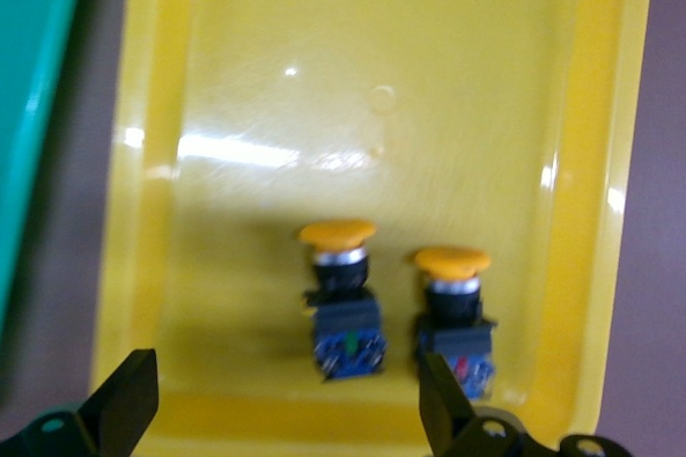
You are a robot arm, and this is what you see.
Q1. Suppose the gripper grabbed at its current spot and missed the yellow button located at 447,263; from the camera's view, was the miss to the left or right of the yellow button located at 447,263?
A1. left

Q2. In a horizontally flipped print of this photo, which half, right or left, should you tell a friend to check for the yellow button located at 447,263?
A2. left

